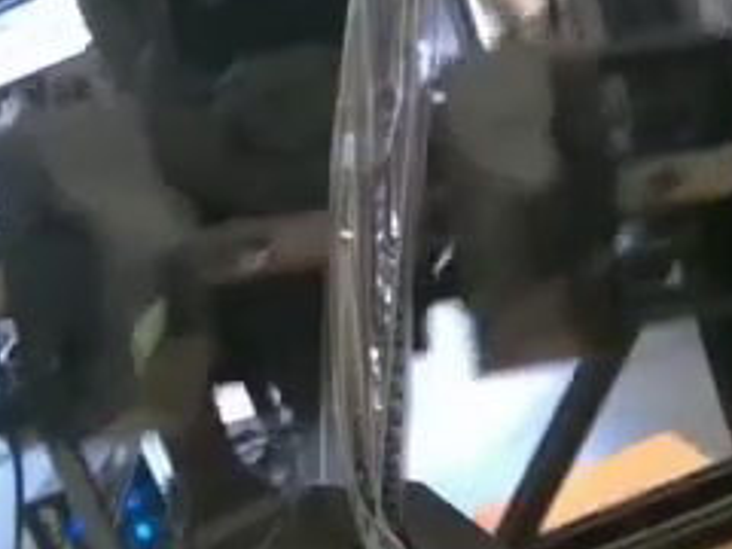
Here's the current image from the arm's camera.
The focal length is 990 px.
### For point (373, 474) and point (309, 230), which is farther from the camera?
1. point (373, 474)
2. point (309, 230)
2. point (309, 230)

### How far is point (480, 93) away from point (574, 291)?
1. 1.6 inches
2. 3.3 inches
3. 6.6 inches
1. 1.6 inches

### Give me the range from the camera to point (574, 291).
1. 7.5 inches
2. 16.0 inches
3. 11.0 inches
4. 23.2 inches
1. 7.5 inches

